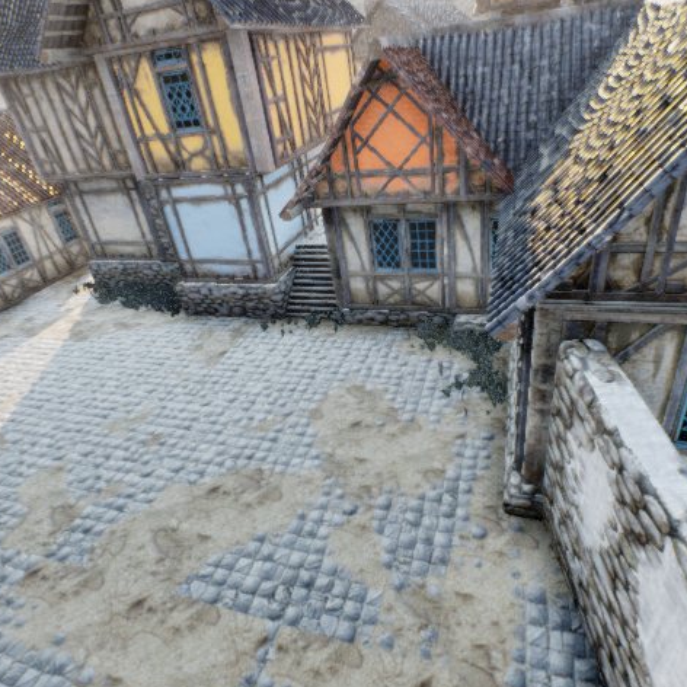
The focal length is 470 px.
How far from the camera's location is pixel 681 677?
11.8 ft

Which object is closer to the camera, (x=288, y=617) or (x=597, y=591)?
(x=597, y=591)

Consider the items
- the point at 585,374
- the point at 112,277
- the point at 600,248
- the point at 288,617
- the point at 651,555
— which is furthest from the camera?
the point at 112,277

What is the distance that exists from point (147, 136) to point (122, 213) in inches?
168

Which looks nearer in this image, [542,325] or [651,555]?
[651,555]

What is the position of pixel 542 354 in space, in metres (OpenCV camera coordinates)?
(2.46, 0.13, 5.73)

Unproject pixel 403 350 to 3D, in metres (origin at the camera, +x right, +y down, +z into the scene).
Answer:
(1.45, 0.14, 11.11)

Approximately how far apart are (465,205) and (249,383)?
6.25 metres

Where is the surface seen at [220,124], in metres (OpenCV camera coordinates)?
(-2.93, -5.26, 10.97)

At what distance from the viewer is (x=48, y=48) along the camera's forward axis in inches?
403

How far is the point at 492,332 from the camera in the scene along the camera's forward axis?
16.4 ft

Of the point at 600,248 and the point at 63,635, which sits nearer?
the point at 600,248

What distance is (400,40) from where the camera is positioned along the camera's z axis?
8900 mm

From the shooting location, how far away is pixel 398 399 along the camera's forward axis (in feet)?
31.6

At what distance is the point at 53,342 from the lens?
14.0 metres

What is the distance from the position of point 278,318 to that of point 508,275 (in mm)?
8641

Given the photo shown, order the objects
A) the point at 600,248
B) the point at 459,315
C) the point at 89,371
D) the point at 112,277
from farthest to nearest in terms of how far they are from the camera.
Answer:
1. the point at 112,277
2. the point at 89,371
3. the point at 459,315
4. the point at 600,248

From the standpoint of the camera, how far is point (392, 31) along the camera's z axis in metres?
27.9

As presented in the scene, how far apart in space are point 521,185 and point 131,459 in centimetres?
895

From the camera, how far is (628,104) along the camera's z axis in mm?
5651

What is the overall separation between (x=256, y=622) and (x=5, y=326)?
46.4 ft

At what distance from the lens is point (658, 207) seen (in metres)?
4.60

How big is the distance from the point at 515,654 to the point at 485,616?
1.64ft
